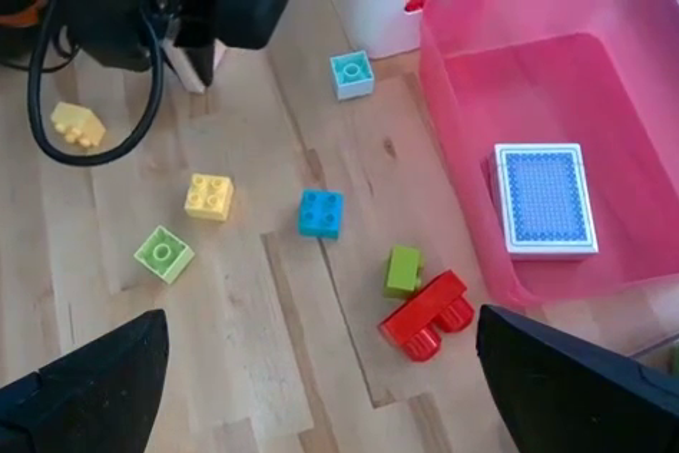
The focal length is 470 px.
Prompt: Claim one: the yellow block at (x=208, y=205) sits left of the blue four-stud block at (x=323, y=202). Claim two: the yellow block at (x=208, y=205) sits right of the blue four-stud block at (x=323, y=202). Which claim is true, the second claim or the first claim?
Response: The first claim

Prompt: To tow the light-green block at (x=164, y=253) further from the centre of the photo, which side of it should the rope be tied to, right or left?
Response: Left

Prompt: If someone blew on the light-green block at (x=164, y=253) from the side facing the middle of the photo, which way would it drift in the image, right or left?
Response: Left

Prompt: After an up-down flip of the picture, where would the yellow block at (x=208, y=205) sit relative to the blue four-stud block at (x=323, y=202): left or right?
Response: Left

